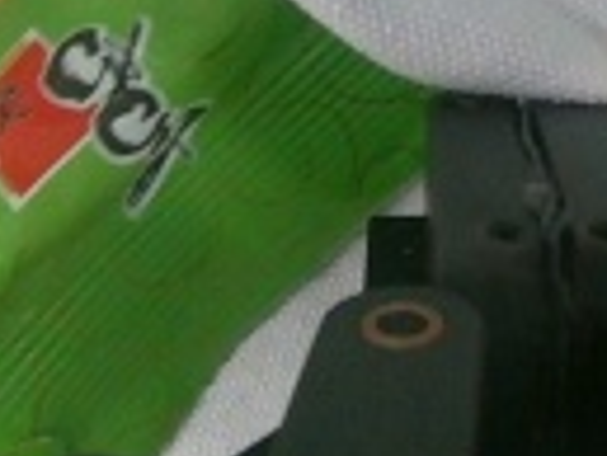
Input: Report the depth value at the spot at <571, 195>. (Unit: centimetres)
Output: 8.2
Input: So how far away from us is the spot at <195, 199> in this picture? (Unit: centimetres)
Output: 10.0
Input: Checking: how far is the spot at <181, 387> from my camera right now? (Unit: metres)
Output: 0.110
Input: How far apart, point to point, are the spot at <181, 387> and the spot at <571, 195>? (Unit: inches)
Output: 1.9
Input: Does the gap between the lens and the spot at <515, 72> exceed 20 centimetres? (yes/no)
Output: No.
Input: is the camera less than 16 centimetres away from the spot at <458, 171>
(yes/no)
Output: Yes.
